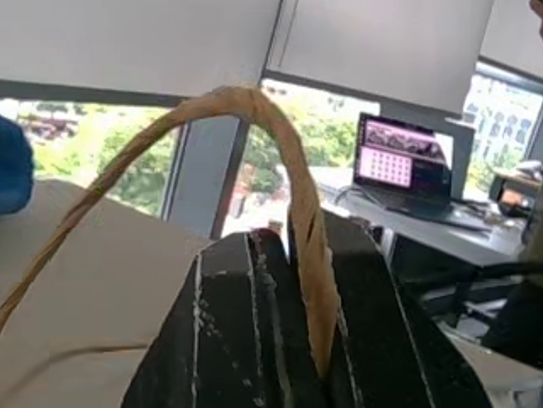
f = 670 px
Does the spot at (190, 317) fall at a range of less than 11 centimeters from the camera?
yes
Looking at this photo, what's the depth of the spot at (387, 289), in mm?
Estimated at 71 millimeters.
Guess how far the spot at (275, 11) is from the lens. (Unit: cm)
The camera is 121.7 centimeters from the spot at (275, 11).
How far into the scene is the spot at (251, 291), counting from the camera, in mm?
I'd say 71 millimeters.
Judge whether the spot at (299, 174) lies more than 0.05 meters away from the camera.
yes
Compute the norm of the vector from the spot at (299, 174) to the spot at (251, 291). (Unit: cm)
Estimated: 1.6 centimeters.
